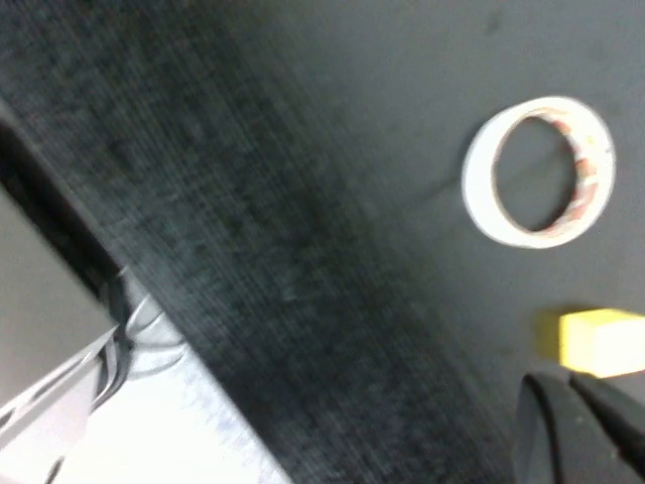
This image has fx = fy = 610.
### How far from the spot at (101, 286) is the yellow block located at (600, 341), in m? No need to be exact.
They're about 0.85 m apart.

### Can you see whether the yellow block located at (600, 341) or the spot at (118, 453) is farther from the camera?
It's the spot at (118, 453).

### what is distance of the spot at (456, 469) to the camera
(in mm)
Depth: 424 mm.

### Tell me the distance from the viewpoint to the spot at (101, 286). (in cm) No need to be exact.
About 105 cm from the camera.

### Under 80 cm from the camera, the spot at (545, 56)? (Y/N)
Y.

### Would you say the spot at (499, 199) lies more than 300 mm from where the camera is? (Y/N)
Y.

